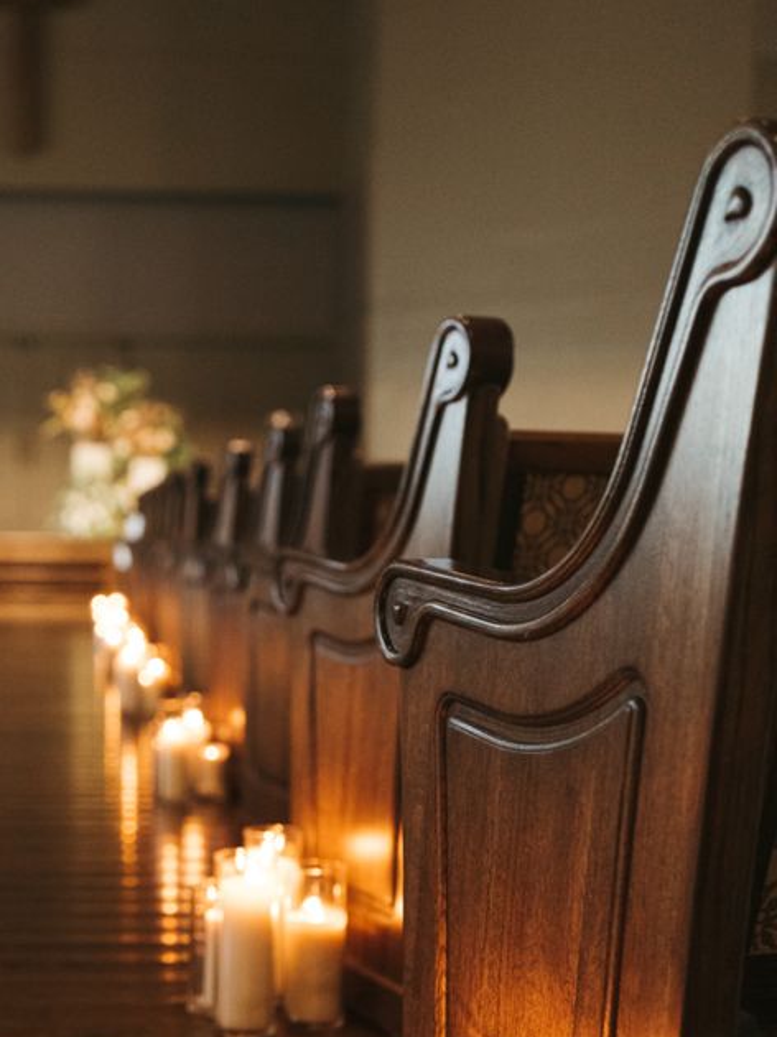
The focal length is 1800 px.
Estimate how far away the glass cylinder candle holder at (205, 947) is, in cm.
295.3
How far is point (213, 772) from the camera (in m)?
5.19
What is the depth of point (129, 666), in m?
7.61
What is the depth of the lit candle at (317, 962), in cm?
282.2
